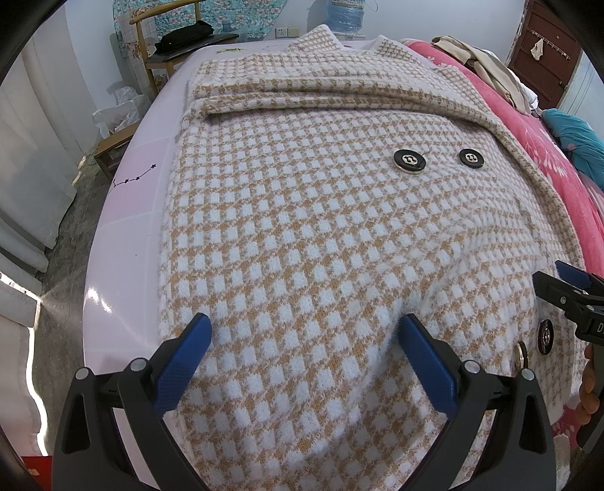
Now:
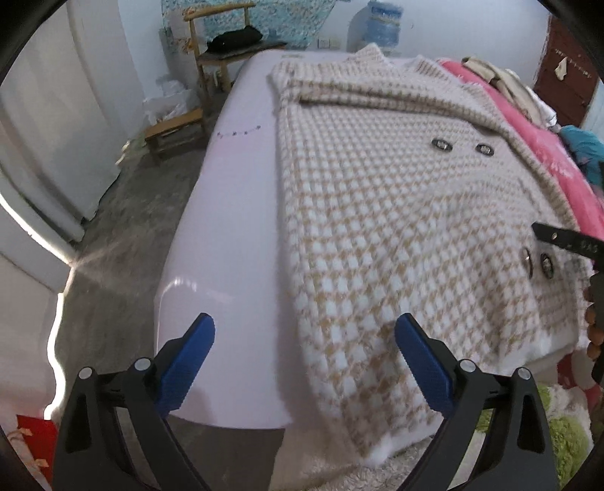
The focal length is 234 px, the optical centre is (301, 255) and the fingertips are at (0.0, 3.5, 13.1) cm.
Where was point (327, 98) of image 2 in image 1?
[243, 105]
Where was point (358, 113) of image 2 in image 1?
[285, 121]
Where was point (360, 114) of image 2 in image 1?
[289, 121]
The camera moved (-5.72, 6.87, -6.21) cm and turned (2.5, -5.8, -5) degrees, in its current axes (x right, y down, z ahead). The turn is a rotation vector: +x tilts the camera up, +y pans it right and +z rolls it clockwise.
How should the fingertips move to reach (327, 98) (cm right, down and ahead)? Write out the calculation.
In image 1: (243, 105)
Lens distortion: too large to triangulate
Depth ≈ 25.1 cm
Right of the camera ≈ 3.4 cm
Down from the camera ≈ -20.2 cm
From the fingertips = (right, down, depth) - fingertips = (3.4, -20.2, 25.1) - (0.0, 3.5, 13.1) = (3.4, -23.7, 12.0) cm
Is that point where the fingertips would close? no
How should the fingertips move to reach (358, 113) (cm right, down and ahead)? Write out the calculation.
In image 1: (285, 121)
Lens distortion: too large to triangulate
Depth ≈ 25.4 cm
Right of the camera ≈ 7.2 cm
Down from the camera ≈ -18.1 cm
From the fingertips = (right, down, depth) - fingertips = (7.2, -18.1, 25.4) - (0.0, 3.5, 13.1) = (7.2, -21.6, 12.3) cm
Is that point where the fingertips would close? no
